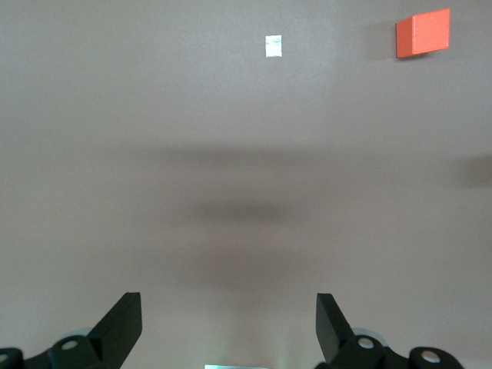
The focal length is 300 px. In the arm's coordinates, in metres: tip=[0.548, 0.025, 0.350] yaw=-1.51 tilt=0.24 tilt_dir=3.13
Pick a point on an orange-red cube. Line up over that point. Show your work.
Orange-red cube: pixel (423, 34)
Going straight down, the gripper lands at: (245, 155)
Error right in the image ~ 0.246 m
Error up in the image ~ 0.175 m
Image right, in the arm's axes = (cos(yaw), sin(yaw)) = (cos(-1.51), sin(-1.51)) = (0.061, -0.998)
Image up, in the arm's axes = (-sin(yaw), cos(yaw)) = (0.998, 0.061)
Move = error right * image right + error up * image up = 0.246 * (0.061, -0.998) + 0.175 * (0.998, 0.061) = (0.190, -0.235) m
Goal = tip + move = (0.548, 0.025) + (0.190, -0.235) = (0.738, -0.210) m
Distance to move = sqrt(0.190**2 + (-0.235)**2) = 0.302 m
Lined up already (within 0.02 m)? 0.302 >= 0.02, so no
